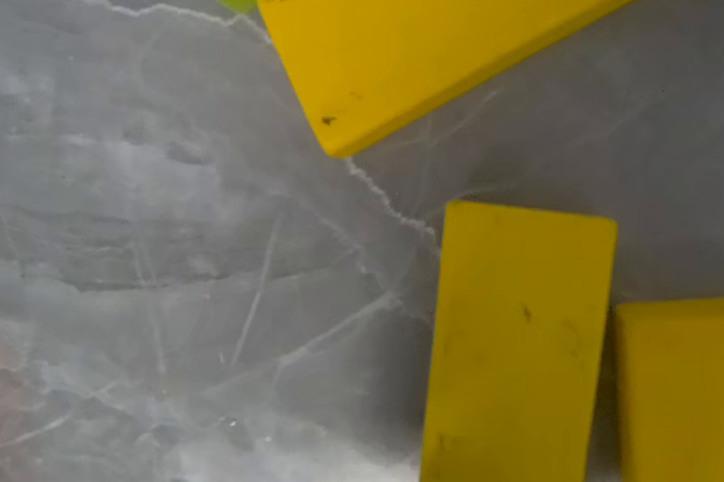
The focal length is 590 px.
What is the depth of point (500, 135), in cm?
11.5
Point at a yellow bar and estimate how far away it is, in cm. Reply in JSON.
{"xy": [527, 264], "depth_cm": 10.4}
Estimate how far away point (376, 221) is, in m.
0.121
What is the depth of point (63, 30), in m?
0.125
